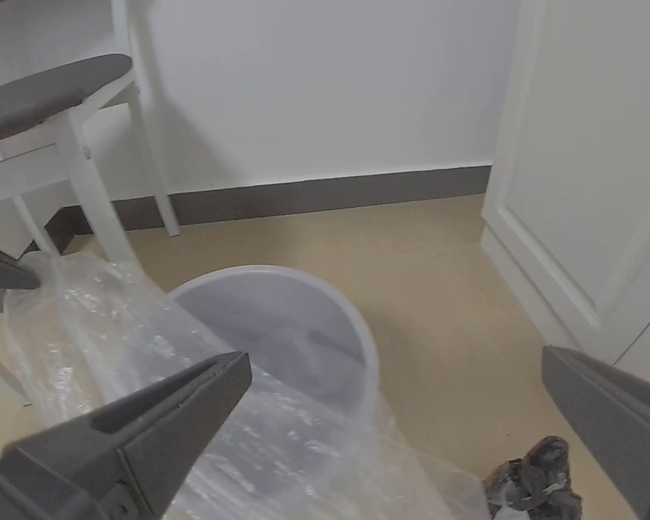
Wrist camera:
Input: point (571, 413) or point (553, 444) nearer to camera
Tell me briefly.
Output: That would be point (571, 413).
Input: closest to cam between point (636, 124) and point (527, 377)? Tell me briefly.
Output: Closer: point (636, 124)
Input: Compute the depth of point (432, 288) in camera coordinates. Tell me briefly.
Output: Somewhere near 607 millimeters.
Input: closer to camera: point (568, 203) or point (615, 189)? Tell me briefly.
Output: That would be point (615, 189).
Input: Distance between point (615, 189) and point (527, 377) please
Tell me briefly.
Output: ~327 millimeters
Input: Let me check the distance from point (553, 444) to point (636, 124). Tell me briefly.
Output: Around 344 millimeters.
